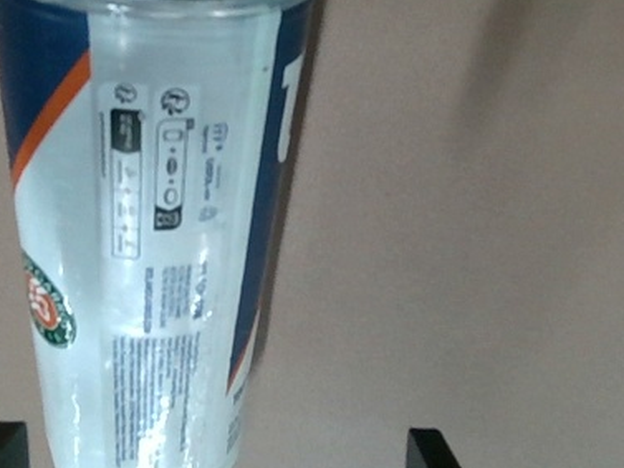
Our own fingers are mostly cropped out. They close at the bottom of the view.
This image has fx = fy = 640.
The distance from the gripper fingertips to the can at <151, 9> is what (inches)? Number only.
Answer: 4.4
